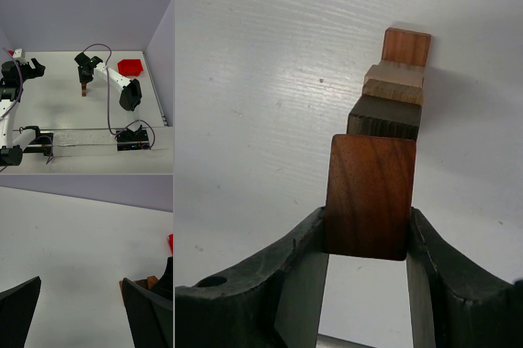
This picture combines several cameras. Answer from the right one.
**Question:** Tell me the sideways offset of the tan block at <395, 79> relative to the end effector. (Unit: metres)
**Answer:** 0.013 m right

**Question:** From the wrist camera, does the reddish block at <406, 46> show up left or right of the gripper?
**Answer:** Right

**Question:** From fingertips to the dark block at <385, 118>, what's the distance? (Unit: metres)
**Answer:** 0.041 m

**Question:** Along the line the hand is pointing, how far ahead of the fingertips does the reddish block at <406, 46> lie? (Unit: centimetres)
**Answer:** 13.1 cm

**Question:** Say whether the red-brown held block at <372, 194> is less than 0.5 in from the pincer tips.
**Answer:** No

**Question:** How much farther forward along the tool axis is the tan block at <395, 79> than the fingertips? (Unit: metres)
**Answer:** 0.078 m

